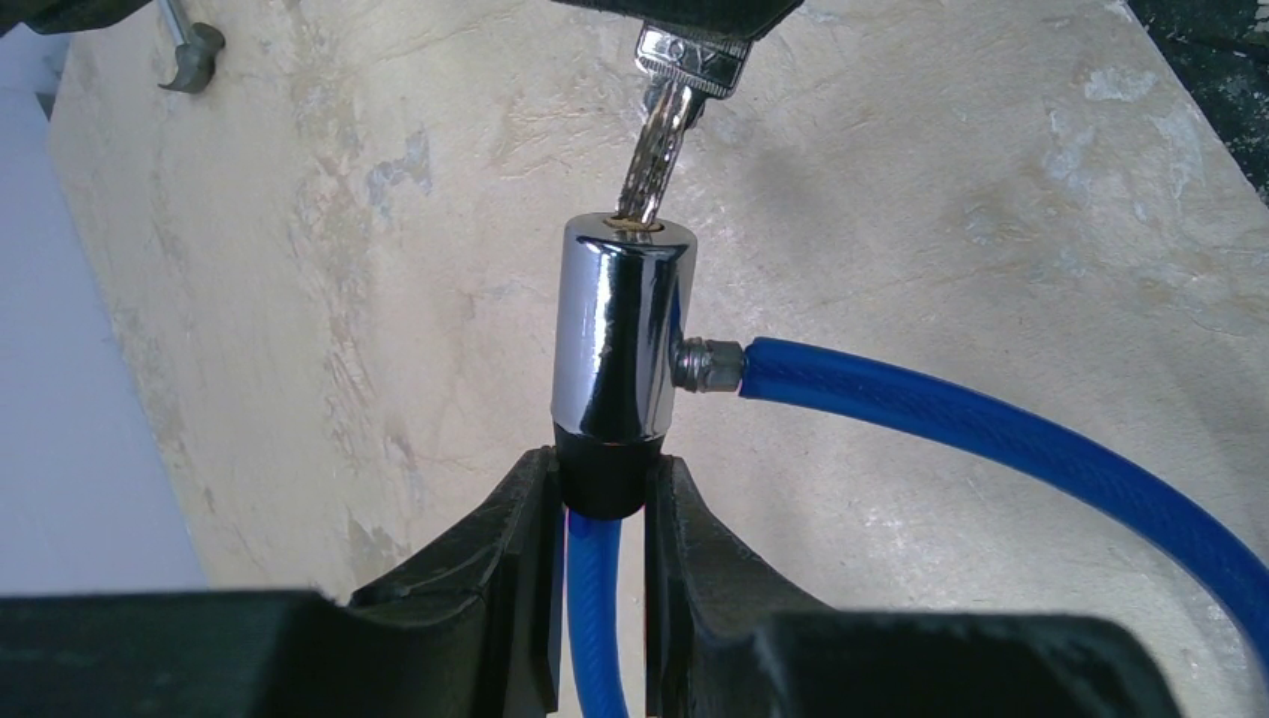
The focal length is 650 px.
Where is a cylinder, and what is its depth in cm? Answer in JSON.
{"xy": [627, 265], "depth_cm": 11.0}
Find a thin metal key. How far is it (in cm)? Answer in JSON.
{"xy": [693, 66], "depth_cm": 11.0}
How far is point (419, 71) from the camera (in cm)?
30.5
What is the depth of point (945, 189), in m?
0.188
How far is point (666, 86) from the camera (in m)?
0.113
